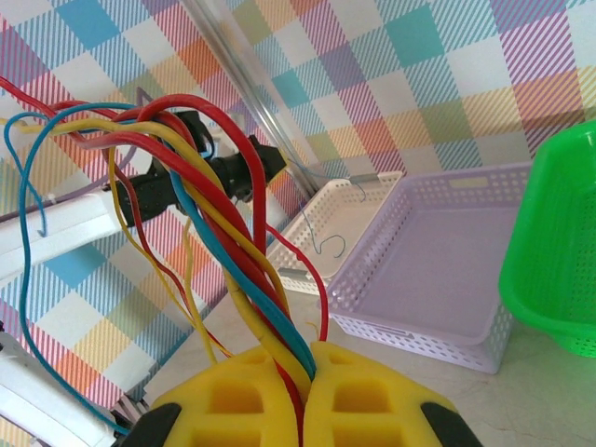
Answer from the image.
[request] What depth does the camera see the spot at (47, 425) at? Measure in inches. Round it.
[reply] About 17 inches
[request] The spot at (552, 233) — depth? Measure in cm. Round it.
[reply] About 49 centimetres
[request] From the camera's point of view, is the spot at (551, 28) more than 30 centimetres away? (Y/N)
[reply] Y
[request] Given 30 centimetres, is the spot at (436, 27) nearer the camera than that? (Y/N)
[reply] N
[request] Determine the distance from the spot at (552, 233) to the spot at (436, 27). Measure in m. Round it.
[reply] About 0.38 metres
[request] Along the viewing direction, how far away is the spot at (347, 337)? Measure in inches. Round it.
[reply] About 23 inches
